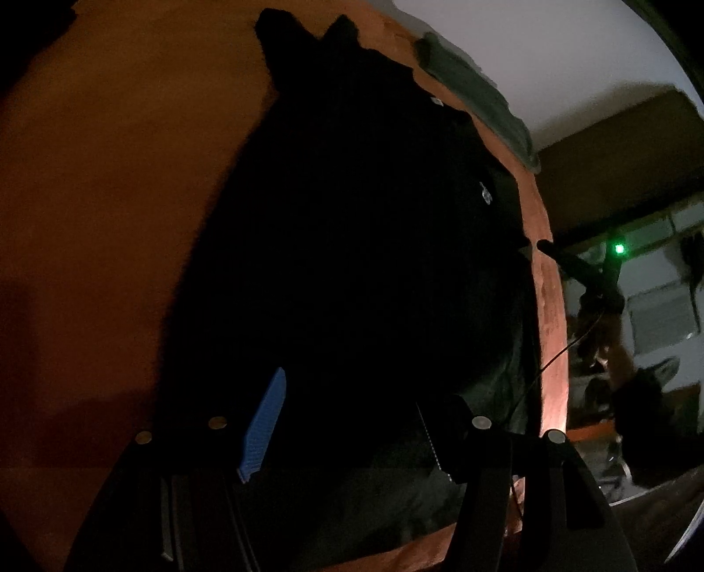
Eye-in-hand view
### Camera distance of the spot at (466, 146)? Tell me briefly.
Estimated at 44.1cm.

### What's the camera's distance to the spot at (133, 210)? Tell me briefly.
Depth: 13.0cm.

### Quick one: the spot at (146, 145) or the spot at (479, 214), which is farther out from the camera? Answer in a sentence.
The spot at (479, 214) is the farther one.

